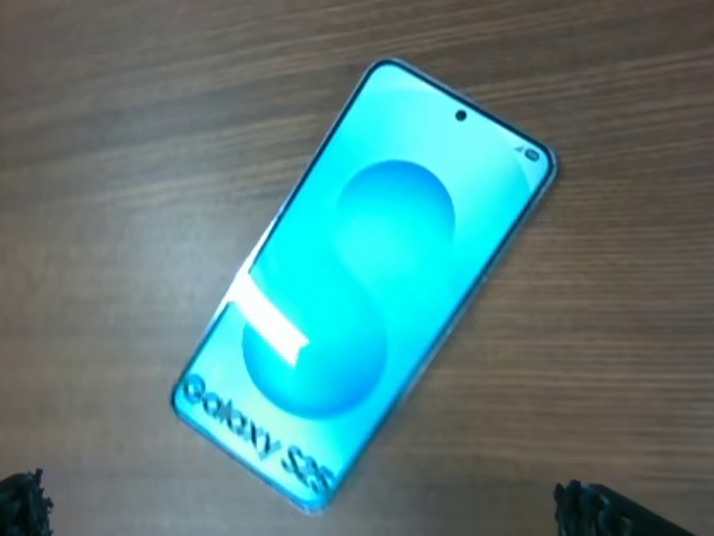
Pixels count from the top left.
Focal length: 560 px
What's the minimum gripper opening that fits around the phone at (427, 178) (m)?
0.072 metres
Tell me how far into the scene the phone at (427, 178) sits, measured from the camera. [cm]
18.6 centimetres
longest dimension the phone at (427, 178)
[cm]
14.8 centimetres
